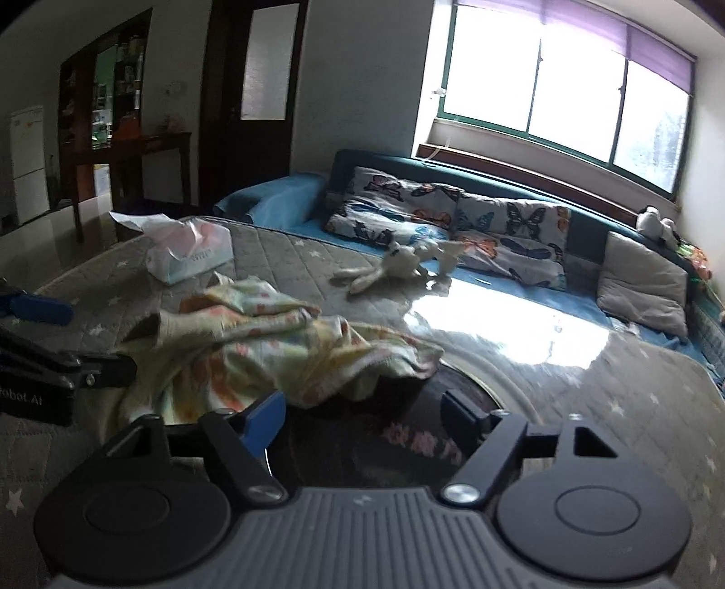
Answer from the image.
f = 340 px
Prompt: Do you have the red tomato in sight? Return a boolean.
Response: false

Prompt: From the spot at pixel column 100, row 245, how far is the spot at pixel column 440, row 143 (m)? Tell me briefly.
Response: Close to 2.71 m.

